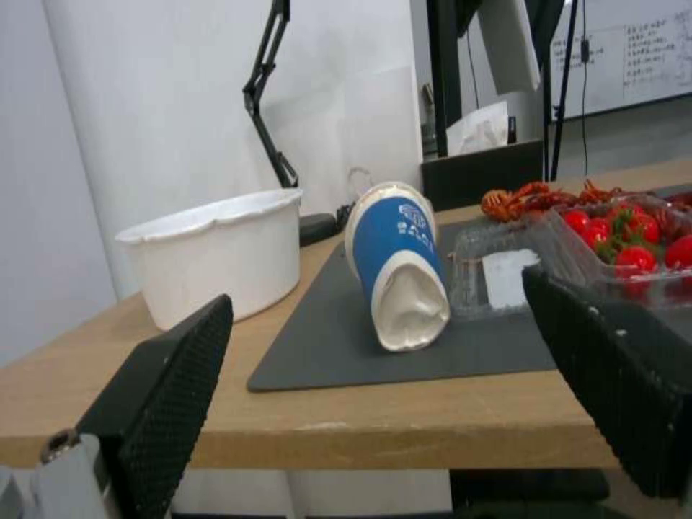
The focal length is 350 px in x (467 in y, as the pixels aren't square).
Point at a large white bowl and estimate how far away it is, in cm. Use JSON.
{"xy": [234, 246], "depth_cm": 37.2}
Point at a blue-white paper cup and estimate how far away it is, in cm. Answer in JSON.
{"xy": [393, 258], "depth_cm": 26.1}
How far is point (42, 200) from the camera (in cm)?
84.4
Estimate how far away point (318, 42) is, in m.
0.813
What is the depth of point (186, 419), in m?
0.089
